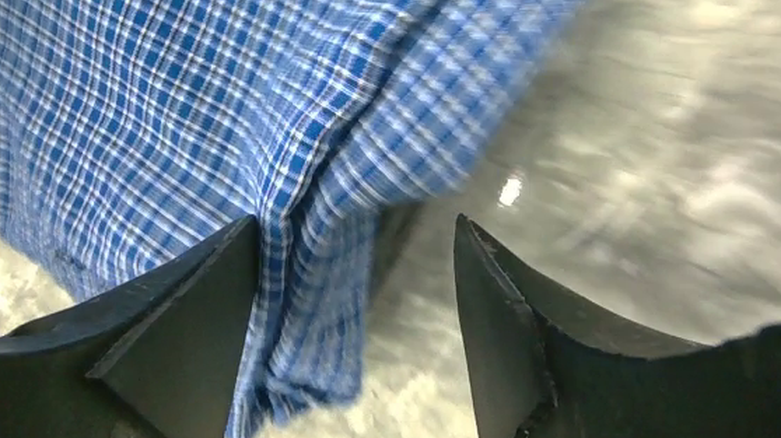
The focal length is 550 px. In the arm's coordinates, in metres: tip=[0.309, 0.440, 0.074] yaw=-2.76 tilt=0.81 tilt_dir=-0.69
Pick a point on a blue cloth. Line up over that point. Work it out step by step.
Blue cloth: pixel (289, 28)
Going straight down, the gripper lands at: (354, 233)
Error right in the image ~ -0.020 m
Error up in the image ~ 0.054 m
Image right, in the arm's axes = (cos(yaw), sin(yaw)) = (cos(-2.76), sin(-2.76)) = (-0.928, -0.372)
Image up, in the arm's axes = (-sin(yaw), cos(yaw)) = (0.372, -0.928)
Move = error right * image right + error up * image up = -0.020 * (-0.928, -0.372) + 0.054 * (0.372, -0.928) = (0.039, -0.043) m
Target = tip + move = (0.309, 0.440) + (0.039, -0.043) = (0.348, 0.397) m
Distance to move = sqrt(0.039**2 + (-0.043)**2) = 0.058 m
Lined up before moving (within 0.02 m)? 0.058 >= 0.02, so no
